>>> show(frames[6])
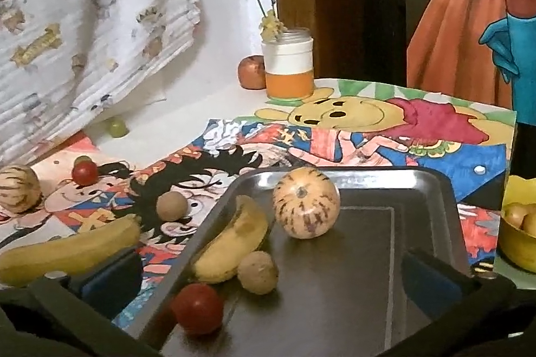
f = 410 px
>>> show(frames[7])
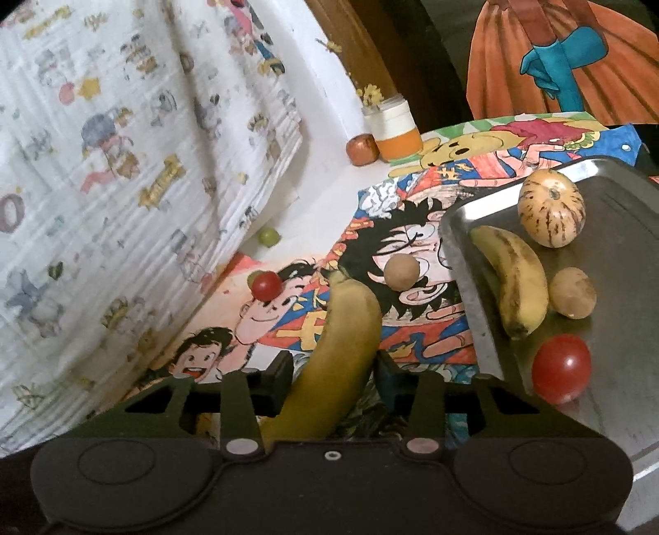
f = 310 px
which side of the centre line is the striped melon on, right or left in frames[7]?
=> right
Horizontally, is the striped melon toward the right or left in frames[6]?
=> left
